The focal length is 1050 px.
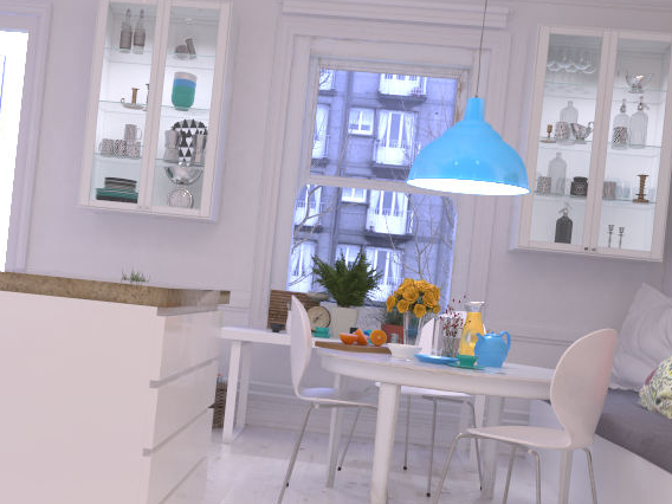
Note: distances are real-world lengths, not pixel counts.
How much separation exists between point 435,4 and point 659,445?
3634mm

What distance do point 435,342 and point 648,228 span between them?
2.11 m

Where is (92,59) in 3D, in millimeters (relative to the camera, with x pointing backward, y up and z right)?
(-6311, 1170, -1477)

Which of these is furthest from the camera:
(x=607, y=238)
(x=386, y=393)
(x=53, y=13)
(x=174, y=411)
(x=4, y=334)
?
(x=53, y=13)

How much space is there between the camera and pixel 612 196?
20.4 ft

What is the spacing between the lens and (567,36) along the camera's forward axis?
625cm

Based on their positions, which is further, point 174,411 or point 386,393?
point 386,393

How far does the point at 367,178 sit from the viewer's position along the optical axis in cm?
678

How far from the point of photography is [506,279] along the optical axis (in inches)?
259

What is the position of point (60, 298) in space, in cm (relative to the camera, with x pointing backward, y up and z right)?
(-235, -11, -63)

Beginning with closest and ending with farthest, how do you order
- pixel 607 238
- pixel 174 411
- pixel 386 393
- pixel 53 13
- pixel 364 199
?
pixel 174 411
pixel 386 393
pixel 607 238
pixel 53 13
pixel 364 199

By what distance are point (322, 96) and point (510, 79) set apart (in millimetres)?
1176

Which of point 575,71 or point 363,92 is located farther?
point 363,92

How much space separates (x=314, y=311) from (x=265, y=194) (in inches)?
36.0

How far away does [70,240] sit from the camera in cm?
665

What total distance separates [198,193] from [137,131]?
1.73ft

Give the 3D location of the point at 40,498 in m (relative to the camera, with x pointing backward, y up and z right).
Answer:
(-2.33, -0.56, -0.67)

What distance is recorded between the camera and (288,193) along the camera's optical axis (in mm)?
6674

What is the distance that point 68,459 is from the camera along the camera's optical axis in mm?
2337

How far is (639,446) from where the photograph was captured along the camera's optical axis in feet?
12.7

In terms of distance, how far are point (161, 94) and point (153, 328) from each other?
13.6 ft

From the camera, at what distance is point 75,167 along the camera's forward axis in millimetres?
6675

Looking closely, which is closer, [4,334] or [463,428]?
[4,334]
